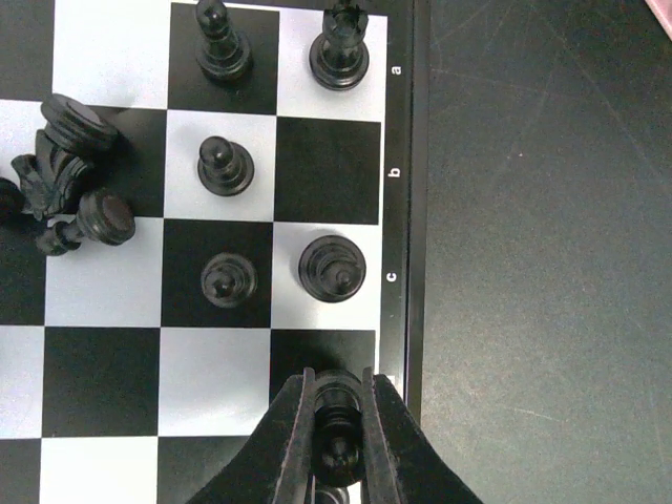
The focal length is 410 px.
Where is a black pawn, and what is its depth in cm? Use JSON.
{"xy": [223, 53], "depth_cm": 11.2}
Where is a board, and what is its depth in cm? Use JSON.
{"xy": [139, 383], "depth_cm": 11.7}
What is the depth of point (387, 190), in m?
0.125
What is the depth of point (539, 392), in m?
0.147
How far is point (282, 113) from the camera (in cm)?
12.2
